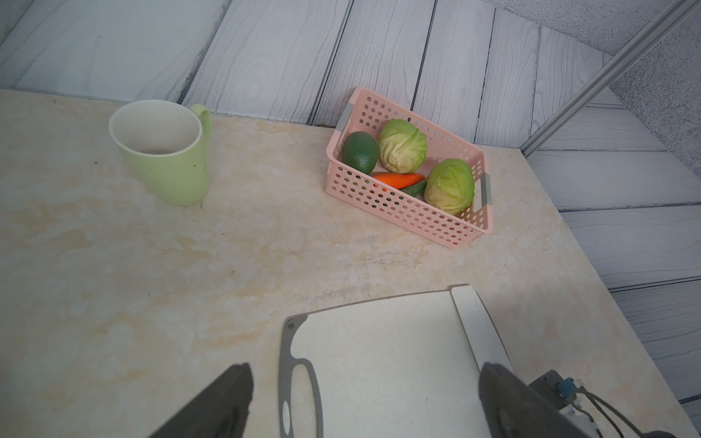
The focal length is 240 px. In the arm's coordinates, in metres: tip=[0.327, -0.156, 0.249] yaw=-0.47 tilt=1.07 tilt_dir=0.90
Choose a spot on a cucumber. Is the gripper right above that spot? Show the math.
Cucumber: at (417, 186)
Where the gripper would land: (290, 385)
Error right in the image ≈ 0.195 m
Error up in the image ≈ 0.307 m
Image right, in the arm's axes = (cos(yaw), sin(yaw)) = (cos(-0.47), sin(-0.47)) = (0.892, -0.453)
Image up, in the arm's axes = (-sin(yaw), cos(yaw)) = (0.453, 0.892)
Move = error right × image right + error up × image up = 0.195 × (0.892, -0.453) + 0.307 × (0.453, 0.892) = (0.313, 0.186) m
Goal = tip + move = (0.327, -0.156) + (0.313, 0.186) = (0.640, 0.030) m
Length of the move = √(0.313² + 0.186²) = 0.364 m
Lined up (within 0.02 m)? 0.364 ≥ 0.02, so no
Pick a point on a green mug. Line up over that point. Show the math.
Green mug: at (159, 133)
Where the gripper would land: (290, 385)
Error right in the image ≈ -0.193 m
Error up in the image ≈ 0.238 m
Image right, in the arm's axes = (cos(yaw), sin(yaw)) = (cos(-0.47), sin(-0.47)) = (0.892, -0.453)
Image up, in the arm's axes = (-sin(yaw), cos(yaw)) = (0.453, 0.892)
Move = error right × image right + error up × image up = -0.193 × (0.892, -0.453) + 0.238 × (0.453, 0.892) = (-0.064, 0.300) m
Goal = tip + move = (0.327, -0.156) + (-0.064, 0.300) = (0.263, 0.144) m
Length of the move = √((-0.064)² + 0.300²) = 0.307 m
Lined up to begin with (within 0.02 m)? 0.307 ≥ 0.02, so no
